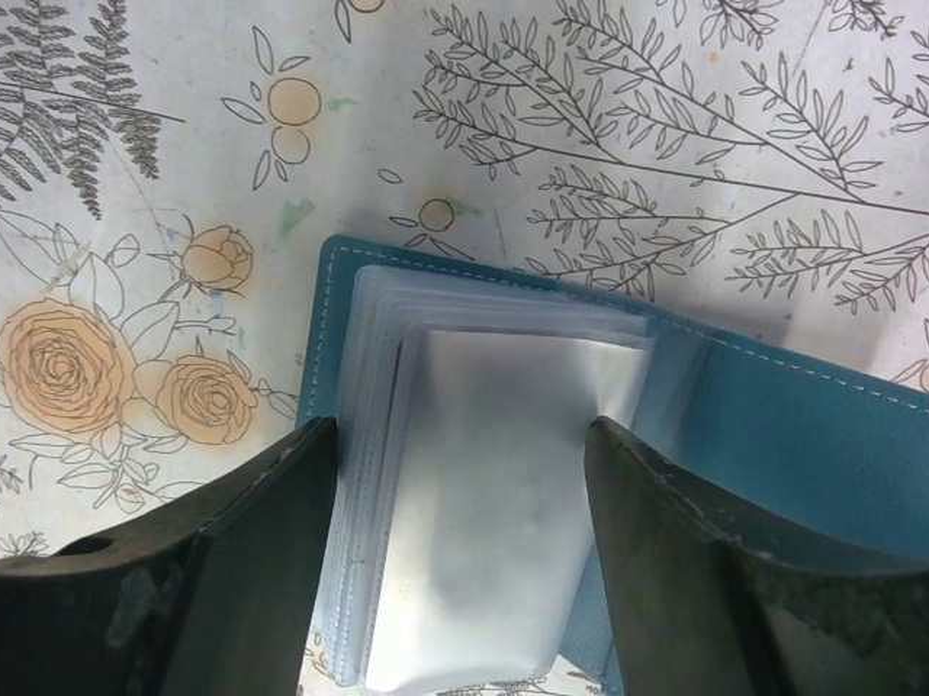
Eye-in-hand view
How should I move, left or right, to get my gripper in line with the card holder at [881, 464]?
Answer: right
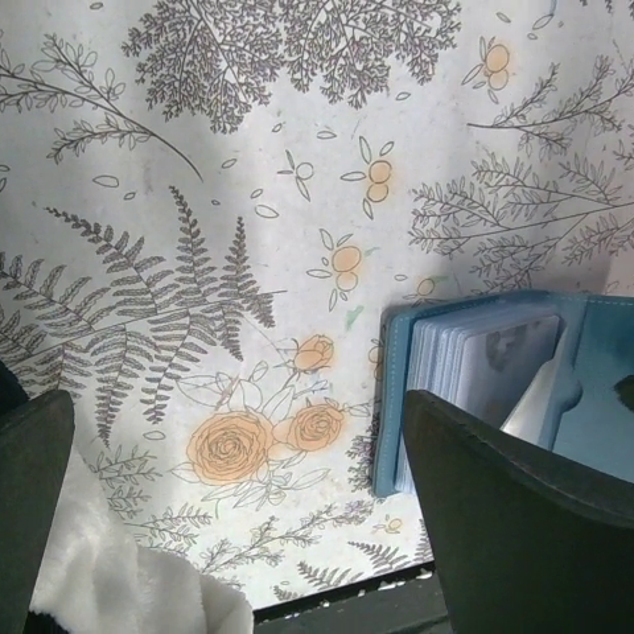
How should I move, left or right, to get my gripper in line with the card holder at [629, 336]?
Answer: right
